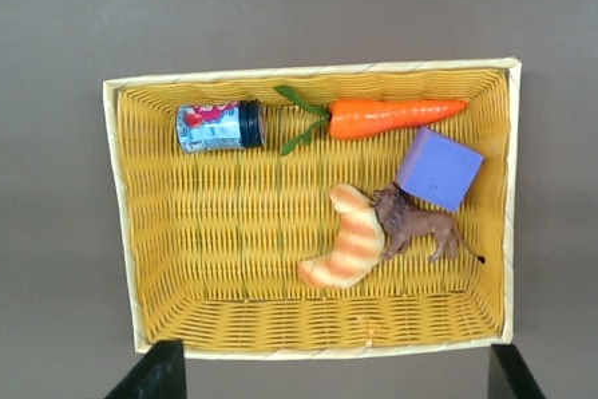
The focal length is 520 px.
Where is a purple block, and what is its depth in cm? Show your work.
Position in the image: (436, 172)
Endpoints: (406, 154), (469, 185)
Size in pixels = √((469 - 406)² + (185 - 154)²) = 70 px
Actual size ≈ 6.7 cm
Depth = focal length × actual size / size in pixels = 520 × 6.7 / 70 = 49.8 cm
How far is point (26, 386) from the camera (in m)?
0.593
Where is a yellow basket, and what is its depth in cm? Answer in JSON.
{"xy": [220, 225], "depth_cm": 56.3}
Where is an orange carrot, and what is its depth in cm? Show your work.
Position in the image: (356, 118)
Endpoints: (331, 119), (442, 119)
Size in pixels = 442 - 331 = 111 px
Actual size ≈ 11.4 cm
Depth = focal length × actual size / size in pixels = 520 × 11.4 / 111 = 53.4 cm
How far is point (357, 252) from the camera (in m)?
0.538
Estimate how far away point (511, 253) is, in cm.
50.7
